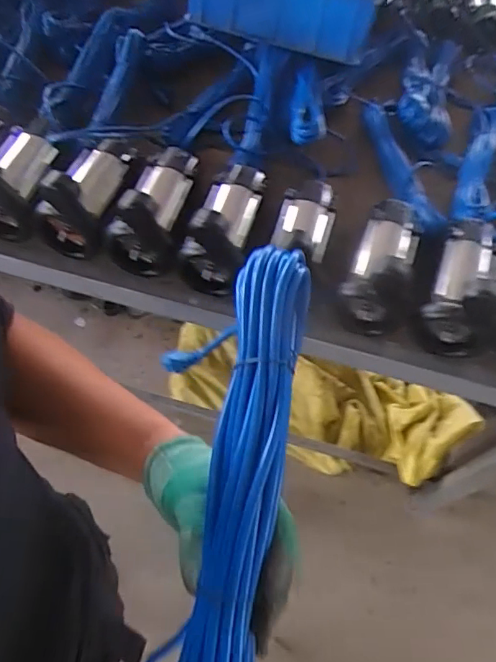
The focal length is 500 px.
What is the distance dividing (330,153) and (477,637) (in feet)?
3.897

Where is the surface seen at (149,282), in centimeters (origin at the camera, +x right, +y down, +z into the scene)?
(-16.9, -8.3, 85.1)

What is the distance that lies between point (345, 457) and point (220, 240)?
2.789ft

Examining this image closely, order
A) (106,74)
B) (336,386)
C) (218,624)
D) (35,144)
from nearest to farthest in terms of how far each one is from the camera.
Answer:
(218,624)
(35,144)
(106,74)
(336,386)

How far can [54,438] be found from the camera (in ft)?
1.452

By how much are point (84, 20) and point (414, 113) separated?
0.778 m

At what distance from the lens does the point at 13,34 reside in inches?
42.39

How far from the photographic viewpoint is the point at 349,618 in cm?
130.0

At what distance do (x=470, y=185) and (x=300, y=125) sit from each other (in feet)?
1.124

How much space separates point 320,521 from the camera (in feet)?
4.714

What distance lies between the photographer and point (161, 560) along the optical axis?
1307 mm

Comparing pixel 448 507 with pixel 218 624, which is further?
pixel 448 507

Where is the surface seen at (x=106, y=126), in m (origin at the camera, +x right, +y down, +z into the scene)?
(-0.267, -0.387, 0.933)

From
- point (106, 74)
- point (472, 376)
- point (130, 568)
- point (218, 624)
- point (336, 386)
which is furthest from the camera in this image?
point (336, 386)

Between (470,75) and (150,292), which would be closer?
(150,292)

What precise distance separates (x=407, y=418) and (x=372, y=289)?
763mm

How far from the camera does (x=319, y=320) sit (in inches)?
33.06

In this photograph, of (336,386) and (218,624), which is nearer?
(218,624)

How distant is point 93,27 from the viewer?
1.134 m

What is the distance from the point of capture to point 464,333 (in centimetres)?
78.4

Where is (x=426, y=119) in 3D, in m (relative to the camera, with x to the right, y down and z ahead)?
(0.368, -0.436, 1.022)

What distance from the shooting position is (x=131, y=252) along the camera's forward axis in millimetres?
821

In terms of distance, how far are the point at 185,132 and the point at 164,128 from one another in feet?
0.141
